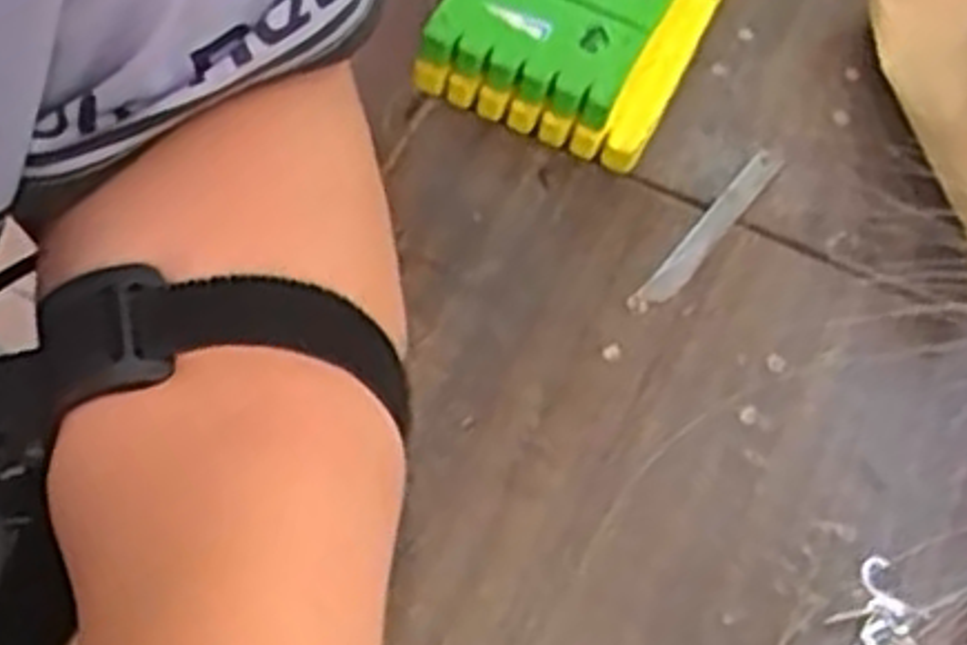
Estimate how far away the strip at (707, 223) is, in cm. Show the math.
Edge pixels: (776, 154), (640, 310)
Physical span ≈ 6.6 cm
Apparent span = √((776 − 640)² + (310 − 154)²) = 207 px
Focal length ≈ 1320 px
Distance from the camera = focal length × physical span / apparent span = 1320 × 6.6 / 207 = 42.1 cm
